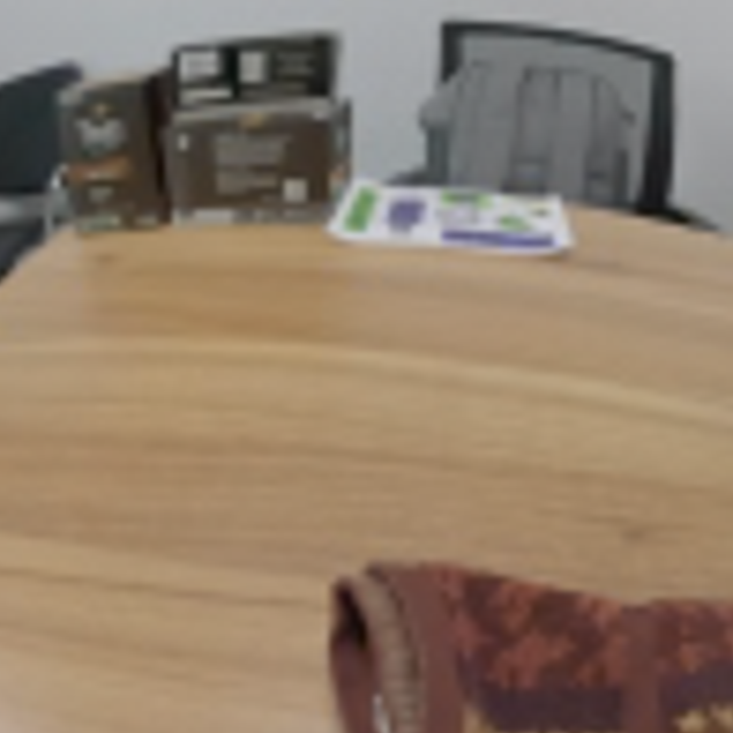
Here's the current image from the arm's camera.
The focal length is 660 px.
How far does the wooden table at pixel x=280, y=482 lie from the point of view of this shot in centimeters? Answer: roughly 29.8 cm
